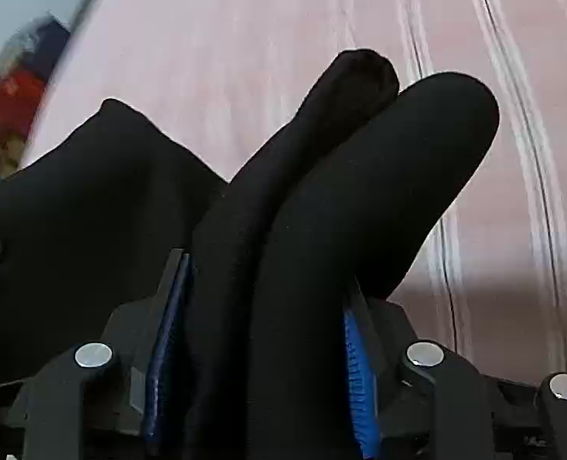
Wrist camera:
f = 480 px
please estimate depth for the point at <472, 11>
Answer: 48.0 cm
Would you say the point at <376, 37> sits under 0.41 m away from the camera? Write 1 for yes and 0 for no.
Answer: 0
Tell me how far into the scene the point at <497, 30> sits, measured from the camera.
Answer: 45.4 cm
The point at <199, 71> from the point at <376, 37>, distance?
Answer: 31.8 cm
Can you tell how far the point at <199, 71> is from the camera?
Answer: 74.0 cm
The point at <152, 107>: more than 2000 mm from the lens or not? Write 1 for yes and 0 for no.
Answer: 0
